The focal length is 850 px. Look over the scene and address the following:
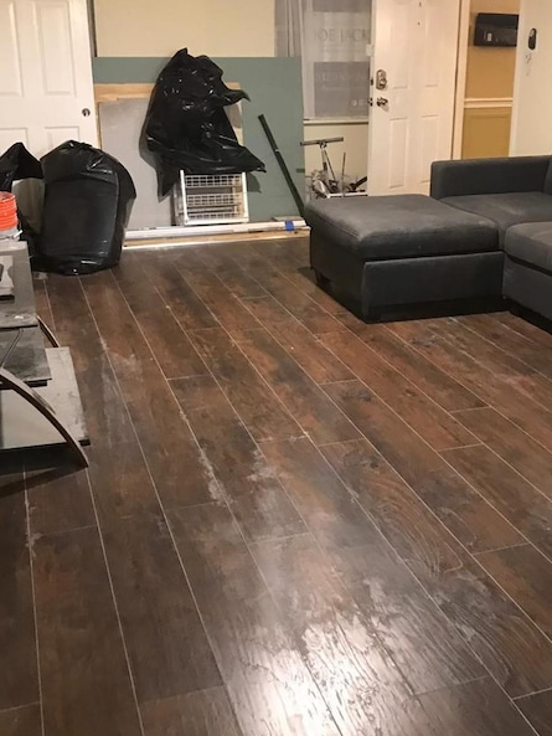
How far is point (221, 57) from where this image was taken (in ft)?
19.4

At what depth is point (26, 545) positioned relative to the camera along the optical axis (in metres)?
2.41

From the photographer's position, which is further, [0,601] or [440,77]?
[440,77]

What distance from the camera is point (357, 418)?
124 inches

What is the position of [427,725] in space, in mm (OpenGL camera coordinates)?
(314, -735, -1795)

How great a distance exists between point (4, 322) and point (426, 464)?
4.64 feet

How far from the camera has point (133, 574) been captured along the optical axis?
7.53 ft

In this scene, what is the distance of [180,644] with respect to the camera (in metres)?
2.04

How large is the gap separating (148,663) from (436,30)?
524cm

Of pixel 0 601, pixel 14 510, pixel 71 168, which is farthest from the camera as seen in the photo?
pixel 71 168

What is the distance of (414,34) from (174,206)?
6.89 feet

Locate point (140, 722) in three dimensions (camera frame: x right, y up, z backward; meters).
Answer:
(-0.28, -0.73, -1.82)

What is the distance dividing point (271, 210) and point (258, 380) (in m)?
2.95

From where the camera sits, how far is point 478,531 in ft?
8.04

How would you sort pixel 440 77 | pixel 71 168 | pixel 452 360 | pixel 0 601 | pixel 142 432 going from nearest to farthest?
pixel 0 601 < pixel 142 432 < pixel 452 360 < pixel 71 168 < pixel 440 77

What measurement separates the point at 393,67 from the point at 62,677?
16.3ft

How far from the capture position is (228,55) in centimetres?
592

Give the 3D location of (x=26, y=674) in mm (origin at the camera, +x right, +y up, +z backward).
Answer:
(-547, -671, -1950)

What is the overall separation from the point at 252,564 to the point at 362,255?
207 centimetres

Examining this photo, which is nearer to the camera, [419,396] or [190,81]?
[419,396]

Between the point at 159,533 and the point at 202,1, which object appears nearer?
the point at 159,533

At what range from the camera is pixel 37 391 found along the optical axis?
327 centimetres

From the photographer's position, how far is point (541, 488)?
2668 millimetres
